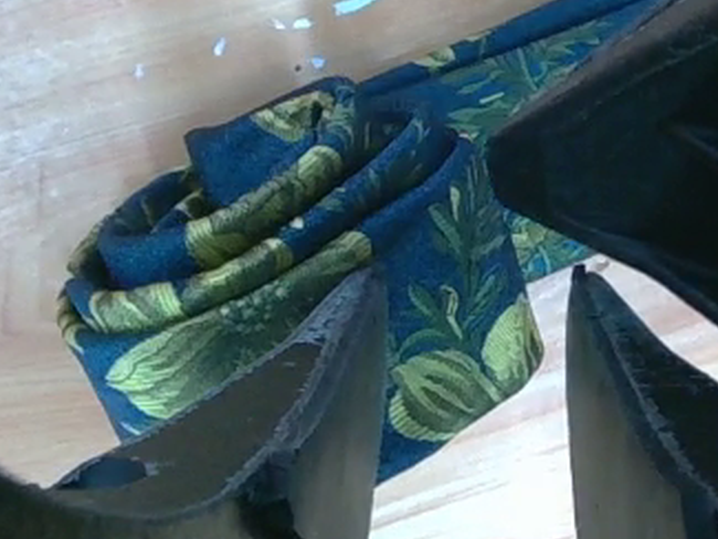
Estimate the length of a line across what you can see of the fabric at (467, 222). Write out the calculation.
Real size ≈ 6.2 cm
Edge pixels: (404, 65), (529, 377)
Size in pixels = √((529 − 404)² + (377 − 65)²) = 336 px
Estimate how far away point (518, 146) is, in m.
0.126
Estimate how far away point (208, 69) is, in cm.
17.5
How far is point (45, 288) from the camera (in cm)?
17.3
